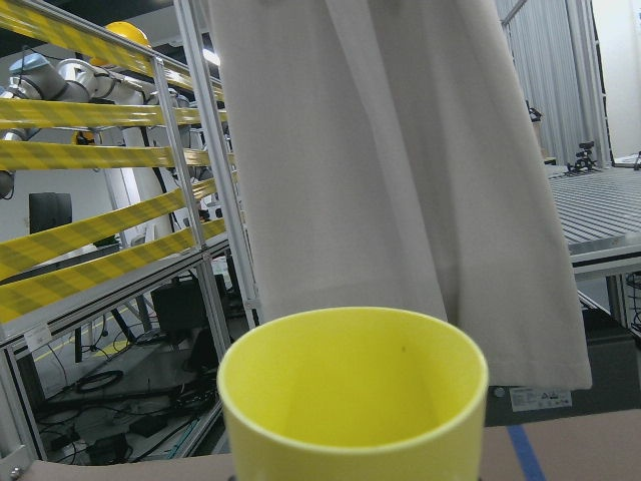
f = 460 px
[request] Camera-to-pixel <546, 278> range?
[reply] 80.0 cm.
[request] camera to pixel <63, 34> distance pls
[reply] 151.0 cm.
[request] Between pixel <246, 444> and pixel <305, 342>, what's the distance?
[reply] 5.2 cm.
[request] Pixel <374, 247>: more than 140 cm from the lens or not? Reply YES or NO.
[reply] NO.
